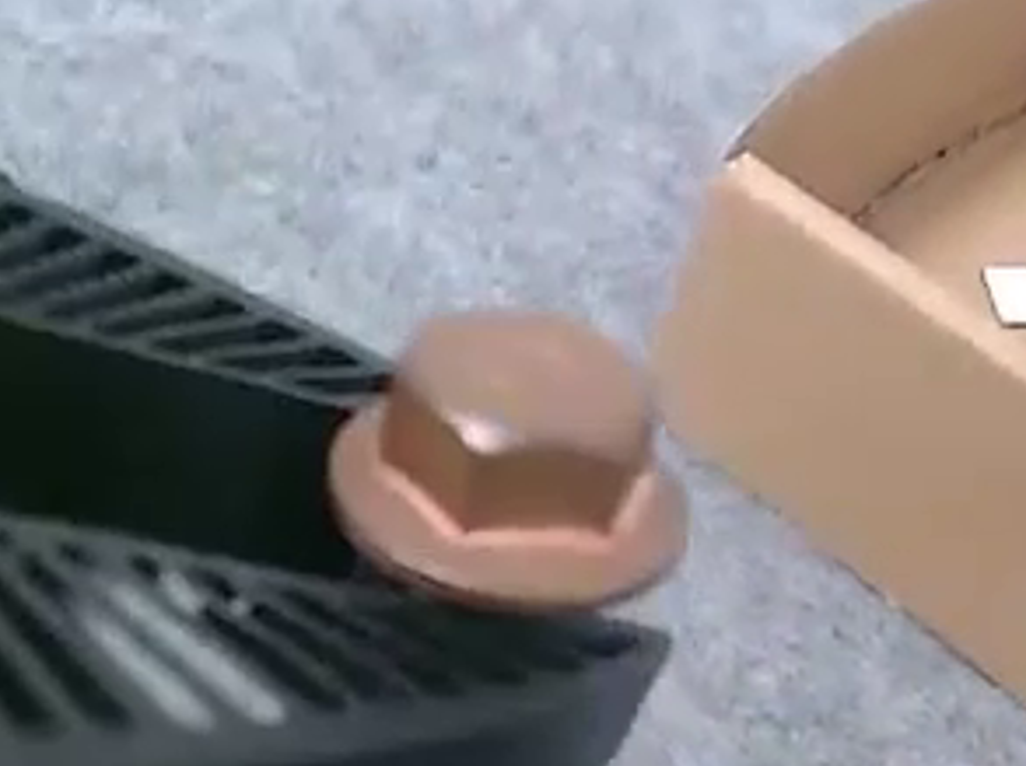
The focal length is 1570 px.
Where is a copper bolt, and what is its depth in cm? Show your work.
Location: (505, 484)
Edge pixels: (330, 459), (656, 459)
Apparent span = 656 - 330 = 326 px
Physical span: about 1.9 cm
Distance from the camera = focal length * physical span / apparent span = 1570 * 1.9 / 326 = 9.2 cm
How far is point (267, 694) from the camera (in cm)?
8.0
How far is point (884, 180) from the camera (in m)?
0.370
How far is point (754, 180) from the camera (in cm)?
27.9
